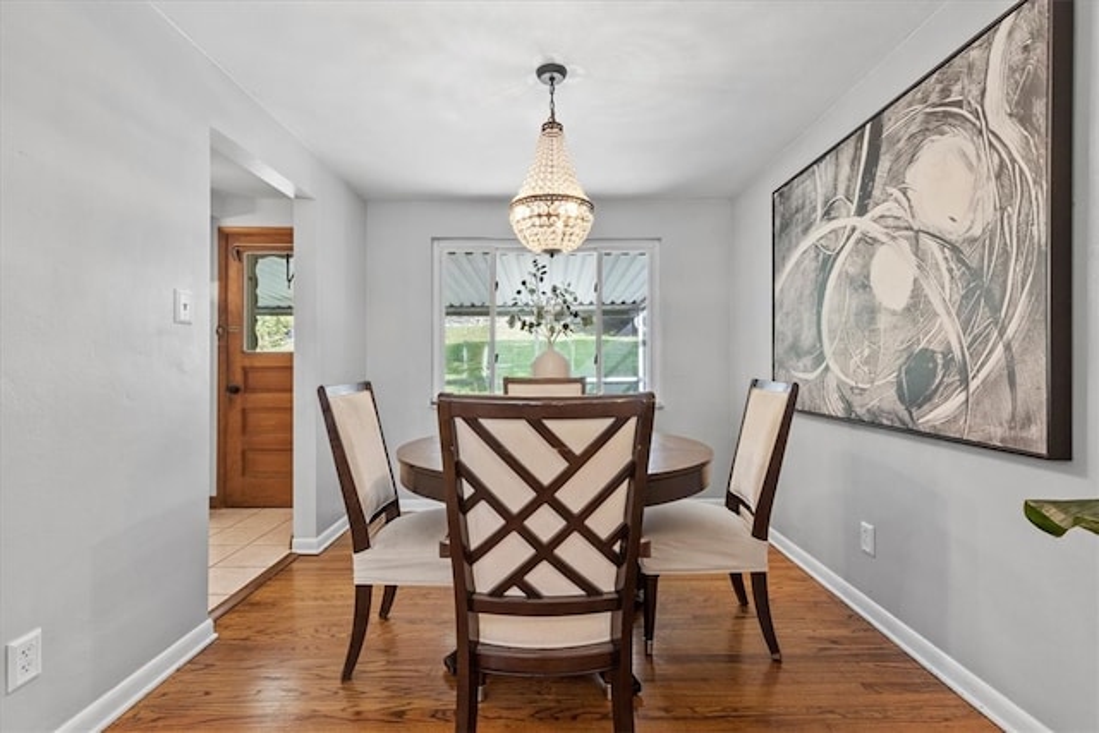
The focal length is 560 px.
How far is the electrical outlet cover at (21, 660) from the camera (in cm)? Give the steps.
Edges: (41, 628), (7, 692)
Physical size ≈ 18.6 cm
Size in pixels = √((41 - 7)² + (692 - 628)²) = 72 px
Distance from the camera = focal length × physical size / size in pixels = 560 × 18.6 / 72 = 144.7 cm
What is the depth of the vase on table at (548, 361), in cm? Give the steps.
Edges: (531, 366), (569, 366)
Physical size ≈ 22.3 cm
Size in pixels = 569 - 531 = 38 px
Distance from the camera = focal length × physical size / size in pixels = 560 × 22.3 / 38 = 328.6 cm
